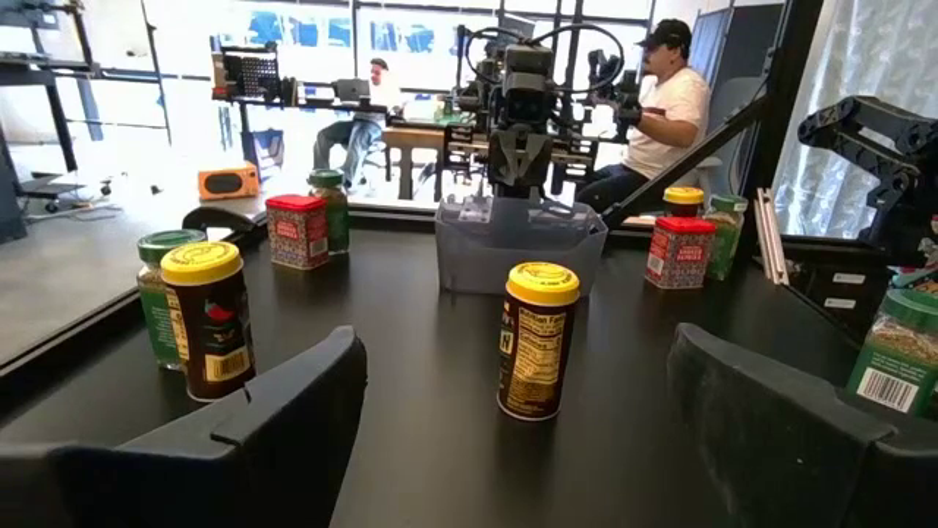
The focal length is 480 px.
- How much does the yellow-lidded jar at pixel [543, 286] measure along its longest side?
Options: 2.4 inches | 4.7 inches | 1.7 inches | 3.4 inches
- 4.7 inches
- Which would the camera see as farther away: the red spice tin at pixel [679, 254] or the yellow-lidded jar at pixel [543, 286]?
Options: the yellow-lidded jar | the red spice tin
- the red spice tin
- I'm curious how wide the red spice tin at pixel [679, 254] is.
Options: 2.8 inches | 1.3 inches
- 2.8 inches
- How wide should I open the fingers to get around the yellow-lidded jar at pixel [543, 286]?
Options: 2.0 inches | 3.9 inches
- 2.0 inches
